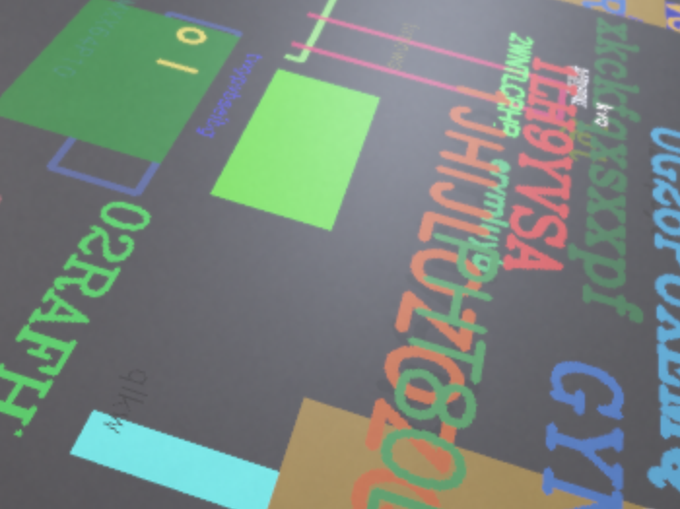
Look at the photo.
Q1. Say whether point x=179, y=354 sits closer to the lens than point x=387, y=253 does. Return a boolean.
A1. true

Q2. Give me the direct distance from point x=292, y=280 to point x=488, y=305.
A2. 3.1 inches

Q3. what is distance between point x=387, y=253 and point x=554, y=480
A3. 4.2 inches

